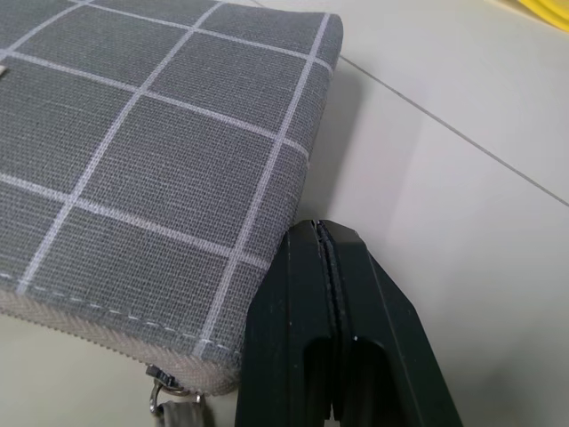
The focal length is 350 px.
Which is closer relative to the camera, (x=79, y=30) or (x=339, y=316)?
(x=339, y=316)

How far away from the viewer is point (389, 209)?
0.399 feet

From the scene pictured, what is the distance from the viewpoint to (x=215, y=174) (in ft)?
0.287

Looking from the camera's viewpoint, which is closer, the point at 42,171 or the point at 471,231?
the point at 42,171

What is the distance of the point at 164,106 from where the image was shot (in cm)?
9.6

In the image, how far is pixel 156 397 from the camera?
89 mm

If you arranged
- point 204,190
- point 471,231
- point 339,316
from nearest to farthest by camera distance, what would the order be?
point 339,316 → point 204,190 → point 471,231

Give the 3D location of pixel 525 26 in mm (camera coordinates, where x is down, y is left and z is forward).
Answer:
(-111, -146, 206)

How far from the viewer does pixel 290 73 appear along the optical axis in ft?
0.368

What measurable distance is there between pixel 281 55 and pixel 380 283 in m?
0.085

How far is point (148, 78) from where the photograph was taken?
101 mm

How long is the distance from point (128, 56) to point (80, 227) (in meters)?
0.059

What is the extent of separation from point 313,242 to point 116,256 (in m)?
0.043

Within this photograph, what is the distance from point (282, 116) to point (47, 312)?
0.075 meters

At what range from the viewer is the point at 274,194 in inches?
3.45

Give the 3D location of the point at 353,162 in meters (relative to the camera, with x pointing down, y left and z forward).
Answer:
(-0.019, -0.028, 0.133)

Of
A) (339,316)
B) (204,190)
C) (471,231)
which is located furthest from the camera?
(471,231)

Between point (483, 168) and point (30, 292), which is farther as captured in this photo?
point (483, 168)

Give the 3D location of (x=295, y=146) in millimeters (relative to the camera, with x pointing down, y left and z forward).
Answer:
(-18, -4, 97)

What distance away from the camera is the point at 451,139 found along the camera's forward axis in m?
0.144

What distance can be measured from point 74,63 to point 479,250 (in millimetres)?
139

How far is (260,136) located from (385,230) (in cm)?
5.3

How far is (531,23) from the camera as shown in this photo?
0.680ft
